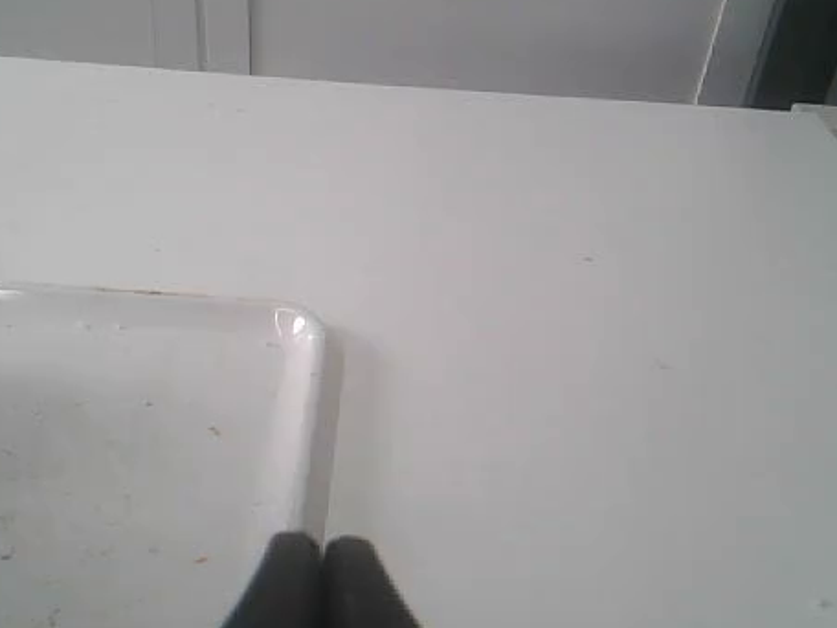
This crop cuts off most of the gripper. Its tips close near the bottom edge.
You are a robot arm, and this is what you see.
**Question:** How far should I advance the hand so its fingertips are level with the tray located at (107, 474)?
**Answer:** That'd be 22.8 centimetres.

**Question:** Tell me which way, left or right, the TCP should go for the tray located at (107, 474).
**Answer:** Pretty sure it's left.

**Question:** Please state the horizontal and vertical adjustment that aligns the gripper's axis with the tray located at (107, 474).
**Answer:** Move the gripper 8.5 centimetres to the left and 10.2 centimetres down.

